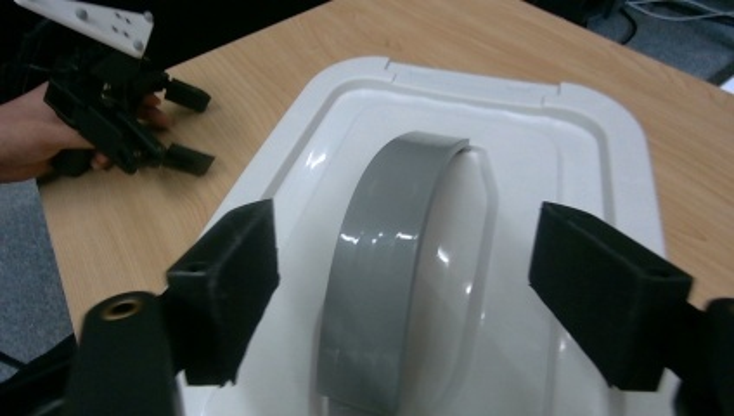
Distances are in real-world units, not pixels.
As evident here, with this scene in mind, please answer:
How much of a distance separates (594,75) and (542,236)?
39.5cm

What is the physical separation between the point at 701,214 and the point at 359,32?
404 mm

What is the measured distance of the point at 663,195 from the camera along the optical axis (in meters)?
0.308

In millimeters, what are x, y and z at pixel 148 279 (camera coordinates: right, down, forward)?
(-169, 56, 290)

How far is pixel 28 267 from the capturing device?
101.5 centimetres

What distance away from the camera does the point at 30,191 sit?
1.183 metres

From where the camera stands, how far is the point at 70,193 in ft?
1.140

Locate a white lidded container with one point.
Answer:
(598, 163)

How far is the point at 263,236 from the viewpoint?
0.289 feet

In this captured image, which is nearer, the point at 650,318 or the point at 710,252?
the point at 650,318

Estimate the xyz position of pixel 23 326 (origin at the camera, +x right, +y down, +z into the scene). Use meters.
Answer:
(-0.842, 0.293, 0.918)

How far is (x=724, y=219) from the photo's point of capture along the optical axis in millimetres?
291

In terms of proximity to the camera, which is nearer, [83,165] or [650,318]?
[650,318]

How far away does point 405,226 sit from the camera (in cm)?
11.7

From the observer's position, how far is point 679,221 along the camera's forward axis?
293 millimetres

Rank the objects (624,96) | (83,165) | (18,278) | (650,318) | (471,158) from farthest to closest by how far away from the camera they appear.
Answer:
(18,278) > (624,96) > (83,165) > (471,158) > (650,318)

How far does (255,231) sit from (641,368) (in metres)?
0.081

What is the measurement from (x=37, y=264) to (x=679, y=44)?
7.424ft
